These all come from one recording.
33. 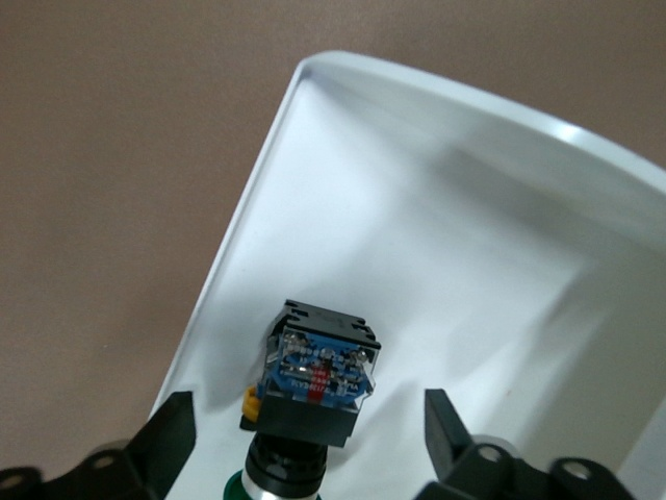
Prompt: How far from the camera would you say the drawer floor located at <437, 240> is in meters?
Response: 0.173m

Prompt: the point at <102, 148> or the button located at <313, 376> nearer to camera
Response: the button located at <313, 376>

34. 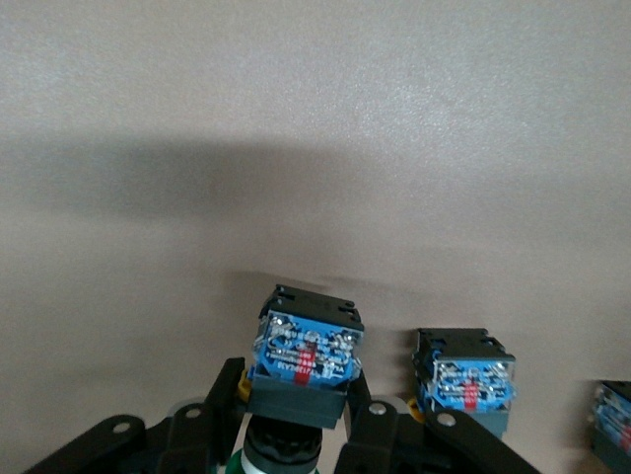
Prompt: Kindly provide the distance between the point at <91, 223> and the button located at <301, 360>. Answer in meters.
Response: 0.108m

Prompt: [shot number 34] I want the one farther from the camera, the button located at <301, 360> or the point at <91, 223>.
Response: the point at <91, 223>

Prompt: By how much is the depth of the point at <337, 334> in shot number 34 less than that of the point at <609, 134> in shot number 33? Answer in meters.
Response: 0.110m

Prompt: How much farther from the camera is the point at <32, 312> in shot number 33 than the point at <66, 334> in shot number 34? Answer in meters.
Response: 0.047m

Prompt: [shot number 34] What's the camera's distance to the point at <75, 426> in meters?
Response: 0.187m

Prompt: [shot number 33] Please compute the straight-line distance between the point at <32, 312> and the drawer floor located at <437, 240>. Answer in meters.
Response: 0.220m

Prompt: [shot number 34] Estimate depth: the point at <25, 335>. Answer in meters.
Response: 0.174m

